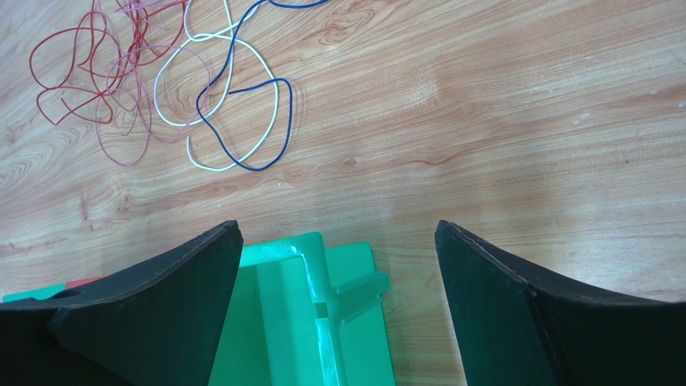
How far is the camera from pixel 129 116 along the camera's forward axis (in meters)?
0.383

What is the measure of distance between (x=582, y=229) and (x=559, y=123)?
0.185ft

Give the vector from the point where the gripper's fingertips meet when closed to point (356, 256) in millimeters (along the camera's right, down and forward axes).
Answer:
(11, 22, 60)

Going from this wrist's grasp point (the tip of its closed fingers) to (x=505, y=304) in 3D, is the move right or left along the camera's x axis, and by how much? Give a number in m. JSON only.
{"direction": "right", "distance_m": 0.043}

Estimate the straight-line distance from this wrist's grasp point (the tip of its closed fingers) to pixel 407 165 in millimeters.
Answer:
92

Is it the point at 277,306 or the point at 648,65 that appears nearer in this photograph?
the point at 648,65

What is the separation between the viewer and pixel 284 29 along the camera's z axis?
28.0 cm

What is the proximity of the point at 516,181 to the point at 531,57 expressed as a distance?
70 mm

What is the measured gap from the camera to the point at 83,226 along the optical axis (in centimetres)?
41.8

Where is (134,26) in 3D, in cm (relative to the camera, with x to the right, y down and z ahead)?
(-23.1, -18.7, 38.8)

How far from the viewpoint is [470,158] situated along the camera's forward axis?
0.204 meters

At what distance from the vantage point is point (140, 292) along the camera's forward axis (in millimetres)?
76

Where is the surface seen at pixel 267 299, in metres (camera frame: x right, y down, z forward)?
(-0.055, 0.084, 0.268)

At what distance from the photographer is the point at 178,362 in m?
0.093

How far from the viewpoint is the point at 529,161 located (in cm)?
18.9

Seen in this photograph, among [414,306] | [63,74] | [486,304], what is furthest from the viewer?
[63,74]

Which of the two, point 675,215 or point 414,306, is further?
point 414,306

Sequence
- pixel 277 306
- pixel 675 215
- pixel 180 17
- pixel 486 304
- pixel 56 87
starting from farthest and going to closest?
pixel 56 87, pixel 180 17, pixel 277 306, pixel 675 215, pixel 486 304

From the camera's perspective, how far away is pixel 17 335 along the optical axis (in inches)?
1.93

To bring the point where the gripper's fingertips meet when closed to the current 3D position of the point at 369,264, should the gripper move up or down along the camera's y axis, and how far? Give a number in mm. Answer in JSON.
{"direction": "down", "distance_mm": 29}

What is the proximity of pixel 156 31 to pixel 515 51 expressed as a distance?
354mm

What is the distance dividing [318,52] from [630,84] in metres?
0.192

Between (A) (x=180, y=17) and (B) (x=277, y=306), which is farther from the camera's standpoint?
(A) (x=180, y=17)

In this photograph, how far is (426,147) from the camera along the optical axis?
0.712 feet

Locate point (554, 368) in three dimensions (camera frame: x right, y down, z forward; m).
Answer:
(0.043, 0.035, 0.067)

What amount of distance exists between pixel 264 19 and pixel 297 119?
98mm

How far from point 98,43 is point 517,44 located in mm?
468
